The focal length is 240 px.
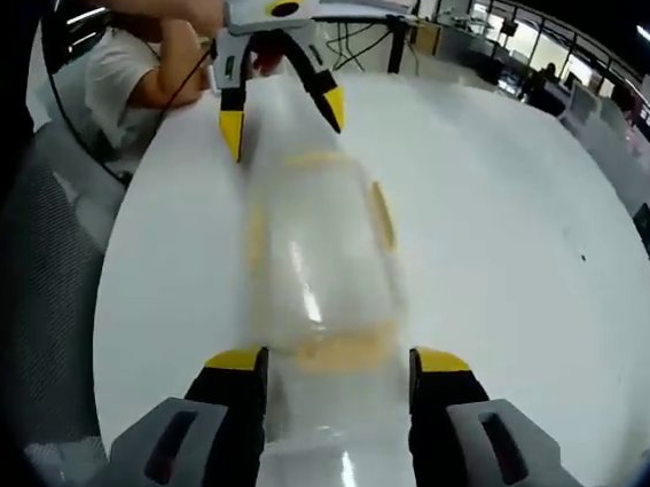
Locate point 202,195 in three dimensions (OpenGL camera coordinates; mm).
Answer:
(-128, 50, -228)

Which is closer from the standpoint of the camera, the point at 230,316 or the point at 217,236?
the point at 230,316

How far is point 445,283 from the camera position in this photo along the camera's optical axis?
0.596 ft

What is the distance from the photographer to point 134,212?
0.713ft

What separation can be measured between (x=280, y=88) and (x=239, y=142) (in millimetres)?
254

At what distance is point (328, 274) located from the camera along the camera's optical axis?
185 millimetres

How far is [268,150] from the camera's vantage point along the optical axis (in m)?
0.264

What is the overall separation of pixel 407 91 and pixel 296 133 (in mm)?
268

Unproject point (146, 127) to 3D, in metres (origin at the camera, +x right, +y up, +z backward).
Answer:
(-0.453, 0.291, -0.438)

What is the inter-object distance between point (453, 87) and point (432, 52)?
439.9cm

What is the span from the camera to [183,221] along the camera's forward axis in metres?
0.210

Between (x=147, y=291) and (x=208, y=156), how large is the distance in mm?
176

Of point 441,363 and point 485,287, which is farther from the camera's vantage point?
point 485,287

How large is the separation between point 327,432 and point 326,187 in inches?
8.24

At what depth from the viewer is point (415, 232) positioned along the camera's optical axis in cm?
20.8

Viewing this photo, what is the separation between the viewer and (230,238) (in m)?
0.201

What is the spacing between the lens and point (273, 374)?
0.146m

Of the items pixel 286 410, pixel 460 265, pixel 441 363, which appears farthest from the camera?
pixel 460 265

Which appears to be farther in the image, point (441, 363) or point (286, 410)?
point (286, 410)

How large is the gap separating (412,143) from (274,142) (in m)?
0.173

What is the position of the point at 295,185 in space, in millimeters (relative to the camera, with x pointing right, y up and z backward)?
(-29, 57, -234)

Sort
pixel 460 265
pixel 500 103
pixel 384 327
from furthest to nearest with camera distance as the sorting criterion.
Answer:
pixel 500 103, pixel 460 265, pixel 384 327

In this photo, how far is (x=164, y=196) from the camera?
0.229m
